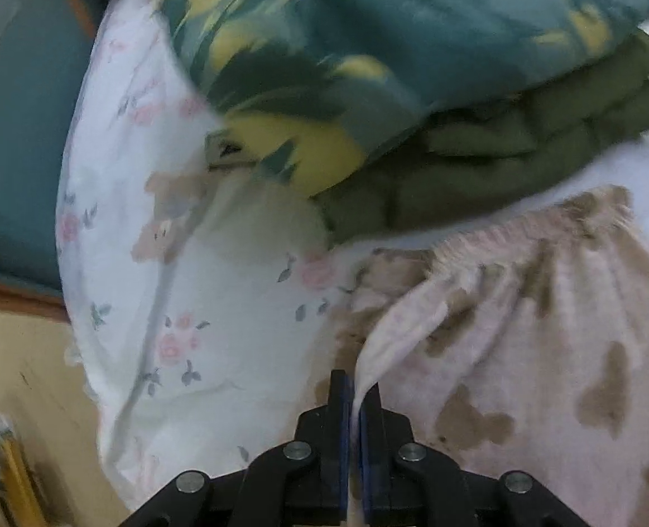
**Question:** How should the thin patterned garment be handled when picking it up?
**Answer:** Pinch the fabric and lift gently

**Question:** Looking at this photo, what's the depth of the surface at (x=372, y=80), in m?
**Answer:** approximately 0.092 m

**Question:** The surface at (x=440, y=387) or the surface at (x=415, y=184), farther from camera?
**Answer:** the surface at (x=415, y=184)

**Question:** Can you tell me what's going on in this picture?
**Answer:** A black gripper is holding the edge of a beige garment with brown patches on a bed with a floral sheet, near a dark green quilted item and a teal and yellow fabric item.

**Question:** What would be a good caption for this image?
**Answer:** A gripper picks up a piece of clothing from a bed.

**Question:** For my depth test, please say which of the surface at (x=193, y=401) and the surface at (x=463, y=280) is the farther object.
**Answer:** the surface at (x=193, y=401)

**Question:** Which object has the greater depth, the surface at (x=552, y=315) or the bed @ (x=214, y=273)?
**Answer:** the bed @ (x=214, y=273)

